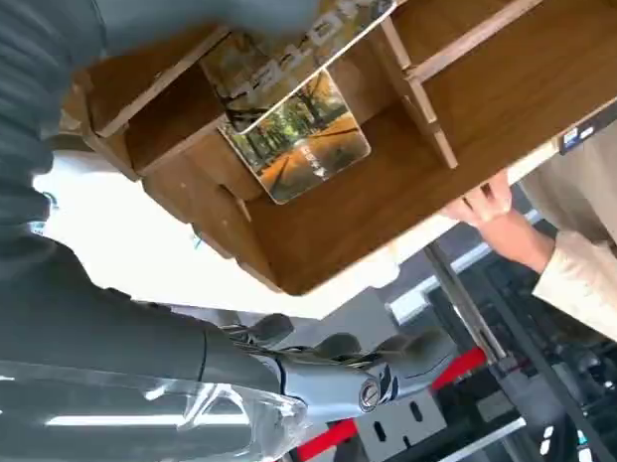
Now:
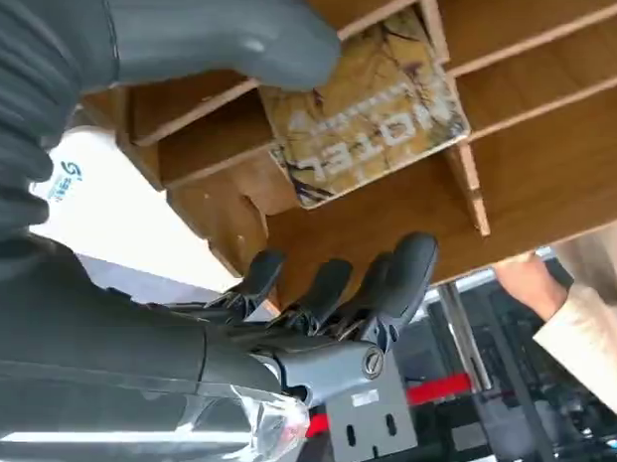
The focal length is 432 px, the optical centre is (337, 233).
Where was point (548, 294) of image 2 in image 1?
[537, 246]
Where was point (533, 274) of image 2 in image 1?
[517, 228]
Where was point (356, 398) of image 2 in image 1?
hidden
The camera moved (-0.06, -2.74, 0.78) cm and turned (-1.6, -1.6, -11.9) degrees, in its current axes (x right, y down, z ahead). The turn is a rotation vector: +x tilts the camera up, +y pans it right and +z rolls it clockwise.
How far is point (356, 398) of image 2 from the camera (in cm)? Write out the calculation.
In image 1: hidden, so can't triangulate
Estimated depth: about 113.7 cm
